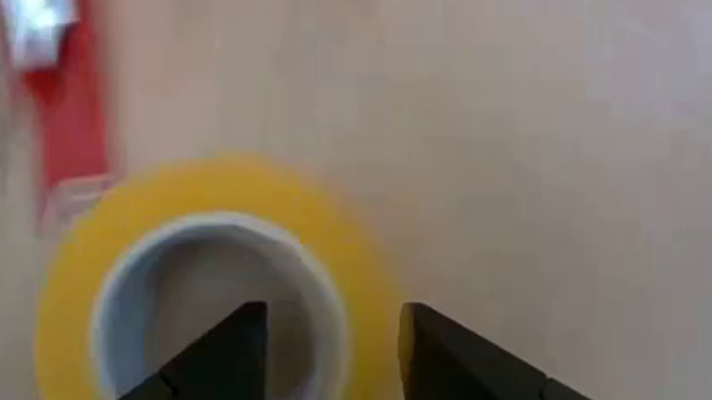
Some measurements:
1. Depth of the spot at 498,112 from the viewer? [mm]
131mm
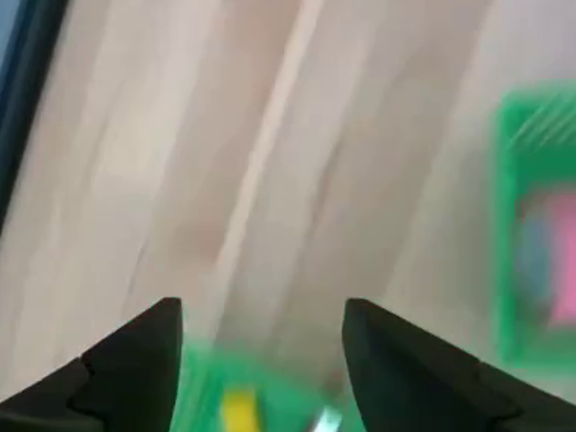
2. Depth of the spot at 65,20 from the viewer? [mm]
294mm
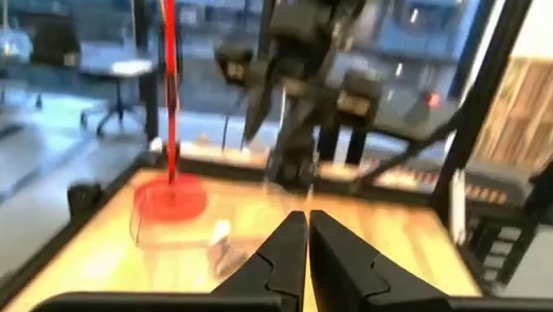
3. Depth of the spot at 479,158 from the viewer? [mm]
3428mm
